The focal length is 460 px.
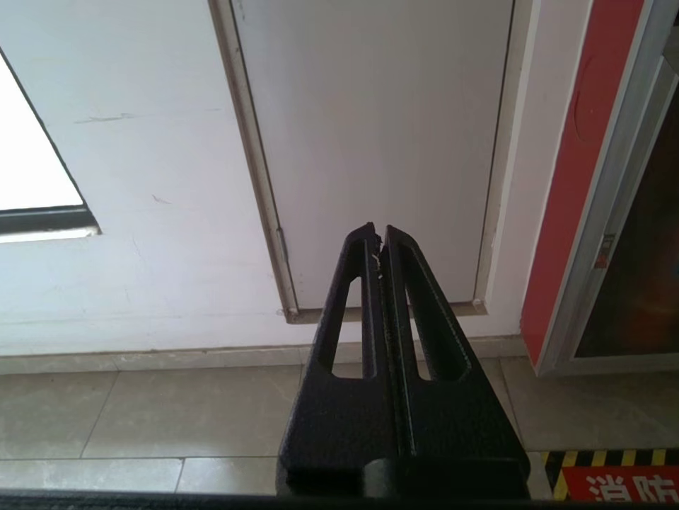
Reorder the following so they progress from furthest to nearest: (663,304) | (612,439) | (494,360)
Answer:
1. (494,360)
2. (612,439)
3. (663,304)

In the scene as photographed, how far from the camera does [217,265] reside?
1147 mm

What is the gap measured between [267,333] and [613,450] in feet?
3.037

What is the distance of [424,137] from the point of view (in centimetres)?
95.0

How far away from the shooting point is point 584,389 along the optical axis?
47.53 inches

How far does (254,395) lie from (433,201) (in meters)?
0.735

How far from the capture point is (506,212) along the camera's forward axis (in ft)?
3.350

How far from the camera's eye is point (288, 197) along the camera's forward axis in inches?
41.38

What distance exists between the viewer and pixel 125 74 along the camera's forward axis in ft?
2.810

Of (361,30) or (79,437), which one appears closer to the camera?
(361,30)

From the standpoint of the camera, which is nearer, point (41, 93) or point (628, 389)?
point (41, 93)

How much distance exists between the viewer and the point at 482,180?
3.321 ft

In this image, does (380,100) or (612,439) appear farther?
(612,439)

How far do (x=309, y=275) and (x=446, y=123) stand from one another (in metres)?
0.512

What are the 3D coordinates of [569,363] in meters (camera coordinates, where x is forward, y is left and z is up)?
(1.073, -0.539, -0.255)

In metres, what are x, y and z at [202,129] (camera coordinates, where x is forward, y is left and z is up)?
(0.921, 0.273, 0.250)

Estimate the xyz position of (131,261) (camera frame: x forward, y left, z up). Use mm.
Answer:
(1148, 519, -15)

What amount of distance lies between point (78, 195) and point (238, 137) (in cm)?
47.4

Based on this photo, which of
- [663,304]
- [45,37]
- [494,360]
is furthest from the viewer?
[494,360]

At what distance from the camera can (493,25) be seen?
817 millimetres

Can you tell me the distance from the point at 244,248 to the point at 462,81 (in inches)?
23.93

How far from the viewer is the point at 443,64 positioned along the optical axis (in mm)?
858

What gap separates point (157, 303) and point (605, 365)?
113.7 centimetres
